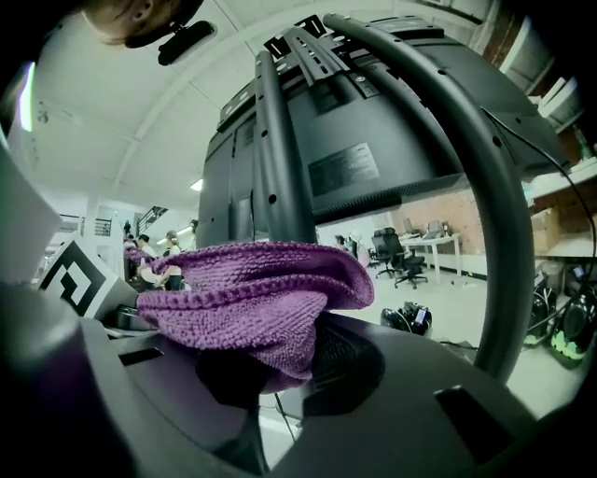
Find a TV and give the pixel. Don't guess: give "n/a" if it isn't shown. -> (373, 122)
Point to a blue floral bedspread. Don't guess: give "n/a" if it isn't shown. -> n/a
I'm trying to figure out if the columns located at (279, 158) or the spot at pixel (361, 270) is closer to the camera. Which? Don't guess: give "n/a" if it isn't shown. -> The spot at pixel (361, 270) sits closer.
